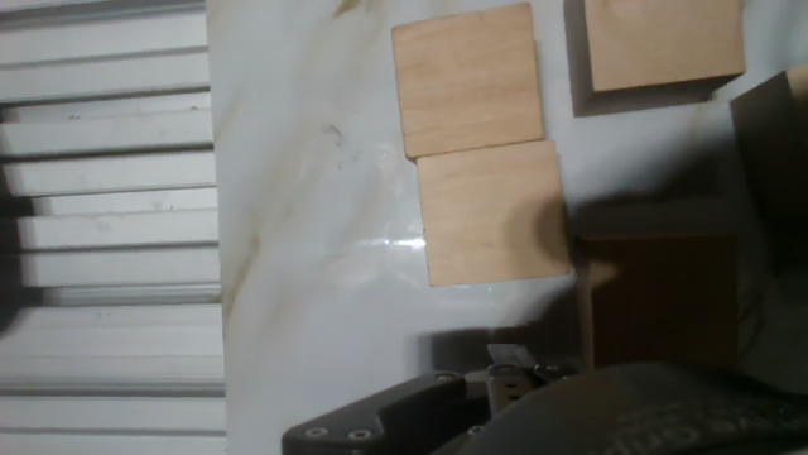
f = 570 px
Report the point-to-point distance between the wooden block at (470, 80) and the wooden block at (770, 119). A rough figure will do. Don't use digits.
eleven centimetres
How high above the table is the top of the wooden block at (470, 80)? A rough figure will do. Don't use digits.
five centimetres
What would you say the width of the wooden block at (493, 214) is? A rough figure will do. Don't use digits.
five centimetres
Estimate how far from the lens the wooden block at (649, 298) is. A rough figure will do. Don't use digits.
twenty centimetres
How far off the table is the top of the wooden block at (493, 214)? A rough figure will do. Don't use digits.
five centimetres
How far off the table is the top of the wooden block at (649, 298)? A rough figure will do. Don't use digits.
five centimetres
